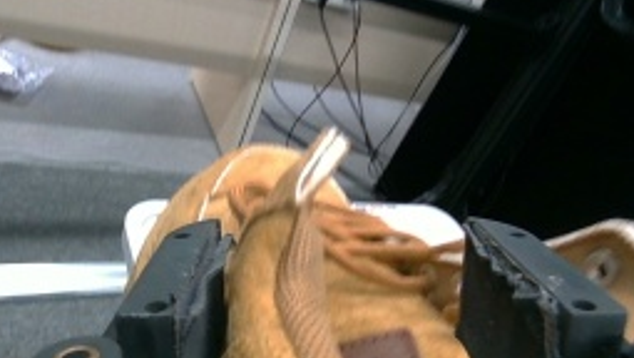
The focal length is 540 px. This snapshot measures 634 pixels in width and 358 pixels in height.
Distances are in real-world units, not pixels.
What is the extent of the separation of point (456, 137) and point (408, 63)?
40.1cm

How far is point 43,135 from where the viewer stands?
1.558 meters

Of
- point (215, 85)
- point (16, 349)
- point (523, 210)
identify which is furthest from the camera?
point (215, 85)

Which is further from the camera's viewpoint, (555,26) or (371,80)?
(371,80)

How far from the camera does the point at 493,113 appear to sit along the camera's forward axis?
53.31 inches

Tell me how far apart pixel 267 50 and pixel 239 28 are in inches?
3.96

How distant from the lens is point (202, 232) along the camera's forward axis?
0.310 ft

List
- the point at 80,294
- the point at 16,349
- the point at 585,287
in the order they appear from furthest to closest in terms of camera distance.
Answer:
the point at 80,294 → the point at 16,349 → the point at 585,287

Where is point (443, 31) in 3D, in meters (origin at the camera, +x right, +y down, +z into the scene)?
(0.388, -0.451, 1.707)

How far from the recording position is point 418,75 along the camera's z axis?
1.795m

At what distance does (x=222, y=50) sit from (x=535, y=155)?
0.864 metres

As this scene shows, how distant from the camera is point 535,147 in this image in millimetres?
1298

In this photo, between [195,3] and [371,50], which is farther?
[371,50]

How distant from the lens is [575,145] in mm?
1216

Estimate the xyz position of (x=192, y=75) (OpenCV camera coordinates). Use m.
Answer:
(-0.480, -0.395, 2.107)

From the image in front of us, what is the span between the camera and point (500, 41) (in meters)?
1.294

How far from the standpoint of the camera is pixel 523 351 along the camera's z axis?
0.257 feet

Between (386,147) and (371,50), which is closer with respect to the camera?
(371,50)

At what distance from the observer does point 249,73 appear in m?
1.594

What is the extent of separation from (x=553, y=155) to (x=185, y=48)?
0.970 meters

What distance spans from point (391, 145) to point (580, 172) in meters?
0.748

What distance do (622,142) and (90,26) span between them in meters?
1.254

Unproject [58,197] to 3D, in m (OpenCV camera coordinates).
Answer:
(-0.674, 0.049, 1.384)
